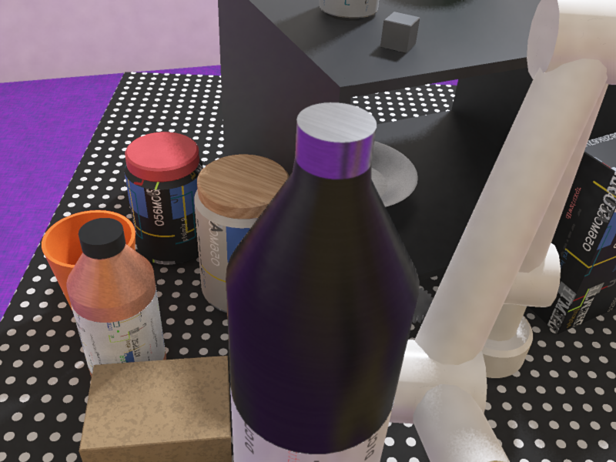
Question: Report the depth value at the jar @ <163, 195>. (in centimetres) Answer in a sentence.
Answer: The depth of the jar @ <163, 195> is 55.7 centimetres.

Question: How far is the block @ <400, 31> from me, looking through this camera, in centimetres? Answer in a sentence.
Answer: From the viewpoint of this photo, the block @ <400, 31> is 47.8 centimetres away.

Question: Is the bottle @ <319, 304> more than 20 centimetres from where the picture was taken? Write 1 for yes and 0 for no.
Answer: 1

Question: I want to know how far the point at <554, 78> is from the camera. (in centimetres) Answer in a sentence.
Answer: Looking through the camera, the point at <554, 78> is about 36.7 centimetres away.

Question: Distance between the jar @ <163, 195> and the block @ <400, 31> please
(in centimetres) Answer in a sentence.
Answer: The segment joining the jar @ <163, 195> and the block @ <400, 31> has a length of 25.0 centimetres.

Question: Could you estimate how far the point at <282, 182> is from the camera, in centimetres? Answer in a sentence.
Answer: In camera coordinates, the point at <282, 182> has a depth of 51.5 centimetres.

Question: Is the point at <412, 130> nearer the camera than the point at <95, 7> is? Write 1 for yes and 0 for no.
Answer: 1

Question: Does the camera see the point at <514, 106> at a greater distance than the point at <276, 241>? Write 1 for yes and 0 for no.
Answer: 1

